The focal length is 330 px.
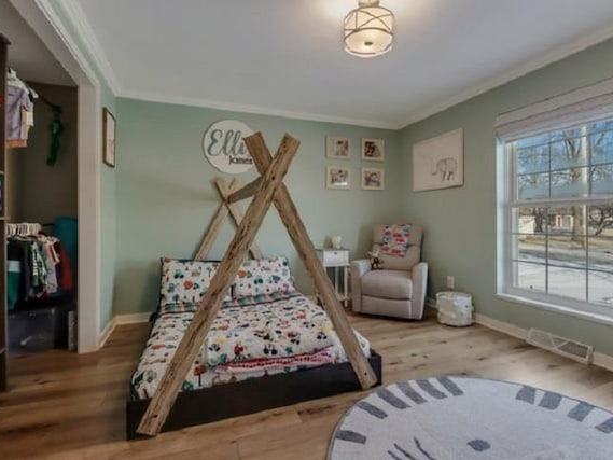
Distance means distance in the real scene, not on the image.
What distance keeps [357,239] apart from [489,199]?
1628 mm

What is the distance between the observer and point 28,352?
8.68 feet

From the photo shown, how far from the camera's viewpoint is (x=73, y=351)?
2.66 metres

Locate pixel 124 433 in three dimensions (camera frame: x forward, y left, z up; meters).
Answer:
(1.65, 0.88, -0.98)

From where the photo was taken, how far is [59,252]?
2.69 metres

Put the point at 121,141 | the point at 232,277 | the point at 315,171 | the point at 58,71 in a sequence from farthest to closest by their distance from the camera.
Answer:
1. the point at 315,171
2. the point at 121,141
3. the point at 58,71
4. the point at 232,277

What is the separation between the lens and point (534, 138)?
2848 mm

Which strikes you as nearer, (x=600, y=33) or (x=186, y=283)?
(x=600, y=33)

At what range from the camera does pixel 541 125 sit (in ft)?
8.60

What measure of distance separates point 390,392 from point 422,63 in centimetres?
245

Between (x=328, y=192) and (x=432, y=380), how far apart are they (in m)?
2.53

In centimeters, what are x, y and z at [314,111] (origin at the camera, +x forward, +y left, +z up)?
(385, -9, 137)

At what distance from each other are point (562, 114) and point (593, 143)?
1.01 ft

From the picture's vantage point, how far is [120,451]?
4.98 ft

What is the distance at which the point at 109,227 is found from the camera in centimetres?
305

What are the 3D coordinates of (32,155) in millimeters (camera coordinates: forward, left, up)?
(3005, 2378, 648)

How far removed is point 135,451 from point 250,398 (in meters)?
0.55

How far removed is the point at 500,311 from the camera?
303 centimetres

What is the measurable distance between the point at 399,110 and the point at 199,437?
11.9 feet

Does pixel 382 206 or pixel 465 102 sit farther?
pixel 382 206

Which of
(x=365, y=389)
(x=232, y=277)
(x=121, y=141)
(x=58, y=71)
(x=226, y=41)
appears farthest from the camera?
(x=121, y=141)

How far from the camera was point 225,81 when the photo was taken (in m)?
3.04

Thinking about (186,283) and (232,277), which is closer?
(232,277)
